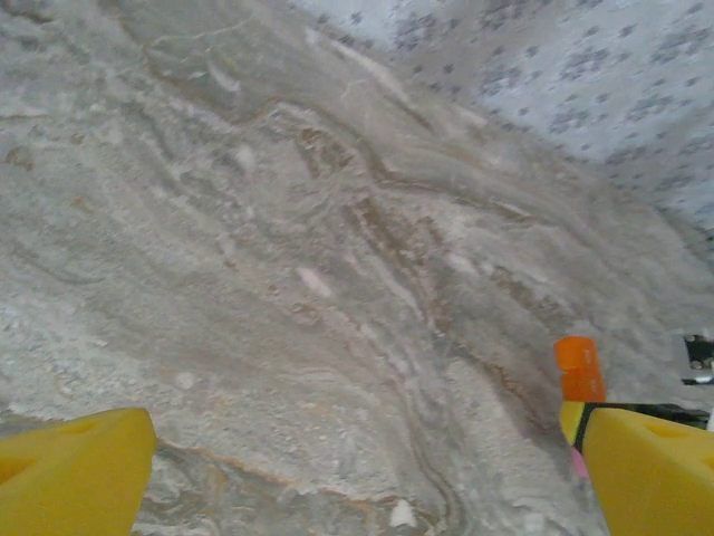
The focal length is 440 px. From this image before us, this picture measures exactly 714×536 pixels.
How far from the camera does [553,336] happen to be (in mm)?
451

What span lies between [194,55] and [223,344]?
0.23m

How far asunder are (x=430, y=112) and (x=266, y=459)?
0.37m

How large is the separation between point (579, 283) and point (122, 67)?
49.1cm

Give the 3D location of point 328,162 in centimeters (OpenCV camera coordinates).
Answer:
(-2.9, -9.2, 37.9)

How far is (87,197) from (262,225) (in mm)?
114

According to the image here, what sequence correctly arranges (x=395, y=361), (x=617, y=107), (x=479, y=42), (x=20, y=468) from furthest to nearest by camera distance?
1. (x=617, y=107)
2. (x=479, y=42)
3. (x=395, y=361)
4. (x=20, y=468)

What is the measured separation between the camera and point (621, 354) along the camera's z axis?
19.67 inches

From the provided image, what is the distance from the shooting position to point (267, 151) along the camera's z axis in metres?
0.35

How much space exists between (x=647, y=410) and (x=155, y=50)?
1.475 ft

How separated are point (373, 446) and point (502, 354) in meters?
0.16

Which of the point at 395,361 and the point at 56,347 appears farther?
the point at 395,361

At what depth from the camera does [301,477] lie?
0.937 feet

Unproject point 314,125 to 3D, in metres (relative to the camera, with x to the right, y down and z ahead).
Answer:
(-0.042, -0.125, 0.383)

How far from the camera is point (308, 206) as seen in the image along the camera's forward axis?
354mm

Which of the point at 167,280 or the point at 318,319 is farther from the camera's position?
the point at 318,319

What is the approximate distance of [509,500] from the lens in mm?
360

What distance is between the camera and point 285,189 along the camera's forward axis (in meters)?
0.35

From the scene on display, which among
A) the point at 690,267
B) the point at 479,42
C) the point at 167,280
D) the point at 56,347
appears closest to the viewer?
the point at 56,347

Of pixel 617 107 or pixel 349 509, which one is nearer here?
pixel 349 509

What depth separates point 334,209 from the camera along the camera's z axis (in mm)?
366

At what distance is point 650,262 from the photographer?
599 mm

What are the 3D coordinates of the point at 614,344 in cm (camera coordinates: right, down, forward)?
(28.8, 8.7, 49.8)
